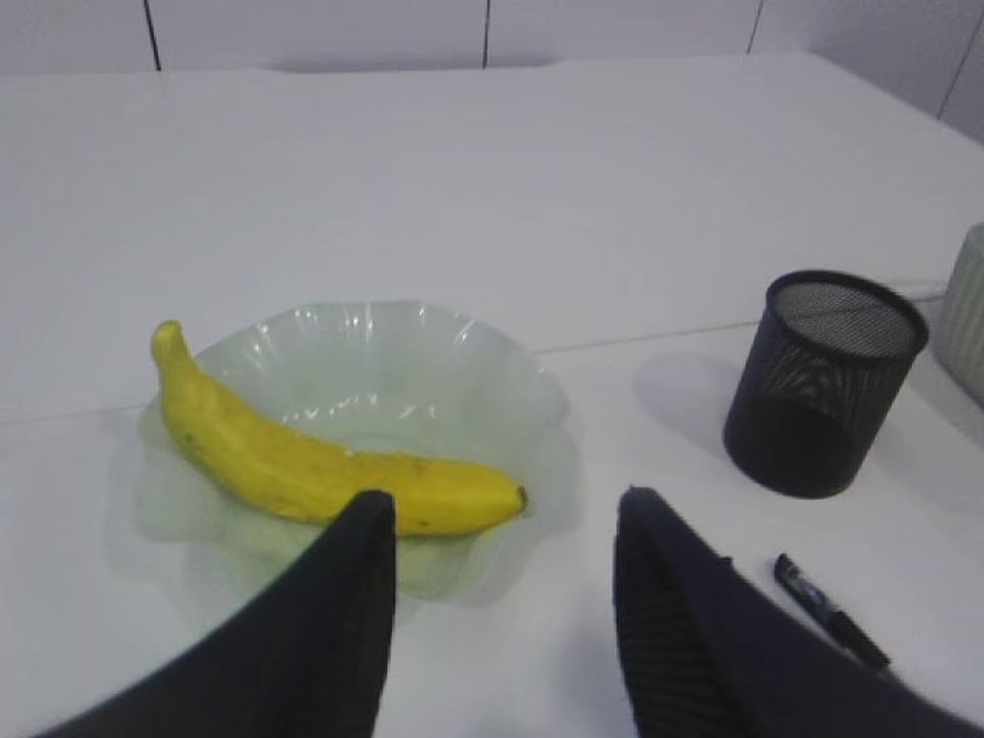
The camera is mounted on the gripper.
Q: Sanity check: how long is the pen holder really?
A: Around 5.2 inches long.
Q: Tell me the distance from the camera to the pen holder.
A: About 15.6 inches from the camera.
